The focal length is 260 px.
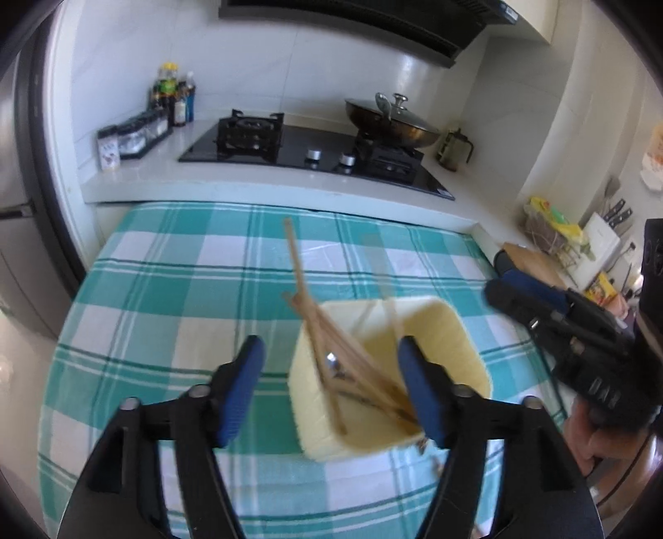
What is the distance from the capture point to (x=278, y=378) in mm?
280

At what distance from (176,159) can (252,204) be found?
25.1cm

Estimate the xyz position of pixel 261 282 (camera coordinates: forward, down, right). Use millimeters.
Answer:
(375, 12, -102)

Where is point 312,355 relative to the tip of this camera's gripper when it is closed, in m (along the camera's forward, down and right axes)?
(0.049, 0.024, -0.012)

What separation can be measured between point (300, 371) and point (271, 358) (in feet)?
0.308

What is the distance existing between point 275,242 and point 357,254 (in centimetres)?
15.2

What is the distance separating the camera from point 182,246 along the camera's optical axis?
38.5 cm

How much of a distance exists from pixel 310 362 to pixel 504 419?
5.58 inches

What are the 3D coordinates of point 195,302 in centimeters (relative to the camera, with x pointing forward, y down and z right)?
(32.1, 3.8, -18.7)

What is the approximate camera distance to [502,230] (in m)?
0.628

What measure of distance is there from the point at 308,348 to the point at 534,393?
44.6 cm

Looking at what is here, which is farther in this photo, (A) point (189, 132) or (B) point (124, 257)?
(A) point (189, 132)

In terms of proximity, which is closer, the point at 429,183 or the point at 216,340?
the point at 216,340

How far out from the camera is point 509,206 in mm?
711

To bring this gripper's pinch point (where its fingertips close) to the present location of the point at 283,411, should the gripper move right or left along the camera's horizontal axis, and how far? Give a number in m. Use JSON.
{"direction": "left", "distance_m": 0.050}

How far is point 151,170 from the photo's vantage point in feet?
1.451

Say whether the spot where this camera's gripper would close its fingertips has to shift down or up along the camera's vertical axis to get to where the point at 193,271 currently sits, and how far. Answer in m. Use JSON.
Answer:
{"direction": "up", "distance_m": 0.039}

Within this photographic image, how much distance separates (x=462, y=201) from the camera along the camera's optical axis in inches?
27.24

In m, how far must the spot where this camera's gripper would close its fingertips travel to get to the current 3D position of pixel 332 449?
0.093

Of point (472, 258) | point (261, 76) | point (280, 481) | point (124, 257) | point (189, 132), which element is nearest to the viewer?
point (280, 481)

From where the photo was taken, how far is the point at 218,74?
67.7 centimetres

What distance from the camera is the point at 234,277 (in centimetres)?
36.9

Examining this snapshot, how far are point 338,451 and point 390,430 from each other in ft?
0.456

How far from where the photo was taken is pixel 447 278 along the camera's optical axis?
491mm

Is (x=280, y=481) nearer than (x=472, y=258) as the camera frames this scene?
Yes

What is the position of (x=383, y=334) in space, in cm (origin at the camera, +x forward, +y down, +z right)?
(26.0, 6.3, 5.6)

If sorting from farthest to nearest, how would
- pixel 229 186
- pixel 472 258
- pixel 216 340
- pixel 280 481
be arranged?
pixel 472 258 > pixel 229 186 > pixel 216 340 > pixel 280 481
